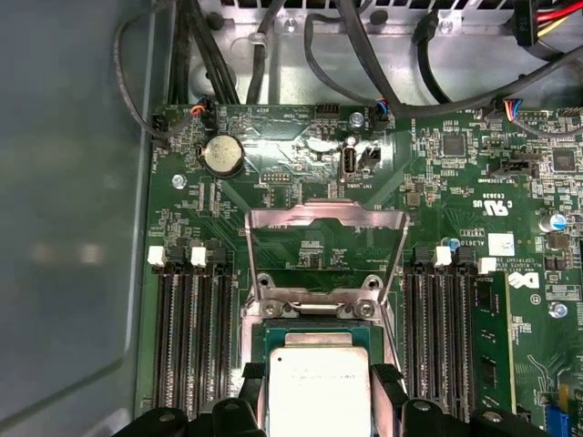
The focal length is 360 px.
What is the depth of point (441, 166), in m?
0.190
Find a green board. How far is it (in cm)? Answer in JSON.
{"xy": [511, 228], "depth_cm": 18.5}
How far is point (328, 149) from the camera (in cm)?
19.3
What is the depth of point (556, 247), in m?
0.181
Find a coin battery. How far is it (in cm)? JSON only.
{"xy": [222, 155], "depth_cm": 18.7}
